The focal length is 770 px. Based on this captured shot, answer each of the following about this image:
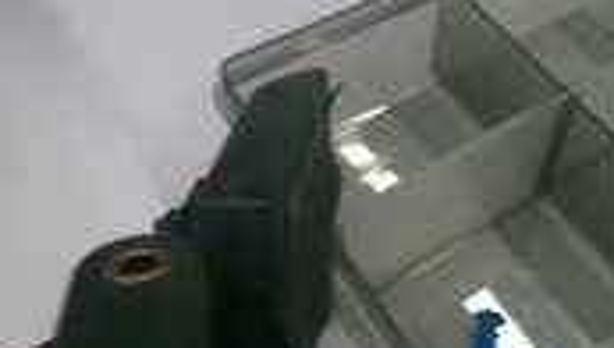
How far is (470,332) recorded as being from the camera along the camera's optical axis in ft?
0.596

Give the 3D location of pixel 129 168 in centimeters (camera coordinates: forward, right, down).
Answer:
(21.5, -4.6, -0.2)

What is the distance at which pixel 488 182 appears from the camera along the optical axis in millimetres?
177

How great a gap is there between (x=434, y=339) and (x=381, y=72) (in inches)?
2.79

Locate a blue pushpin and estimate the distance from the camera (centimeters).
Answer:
(484, 339), 17.3 centimeters

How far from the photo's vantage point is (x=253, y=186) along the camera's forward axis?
0.251 ft

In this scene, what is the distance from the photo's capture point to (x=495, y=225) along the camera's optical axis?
0.196 meters

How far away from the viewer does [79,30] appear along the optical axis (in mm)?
246

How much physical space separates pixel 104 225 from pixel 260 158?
5.22 inches

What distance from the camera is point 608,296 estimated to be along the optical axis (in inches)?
7.22

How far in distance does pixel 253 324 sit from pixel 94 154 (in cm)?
15.4

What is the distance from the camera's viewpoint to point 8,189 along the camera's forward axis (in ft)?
0.701

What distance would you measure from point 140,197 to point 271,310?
0.465 feet

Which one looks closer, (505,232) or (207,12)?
(505,232)

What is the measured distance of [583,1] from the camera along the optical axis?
0.767 ft

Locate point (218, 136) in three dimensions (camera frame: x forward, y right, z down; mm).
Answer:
(220, -24, -11)

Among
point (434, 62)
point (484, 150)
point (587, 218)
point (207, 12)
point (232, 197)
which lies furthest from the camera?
point (207, 12)

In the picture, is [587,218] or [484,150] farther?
[587,218]
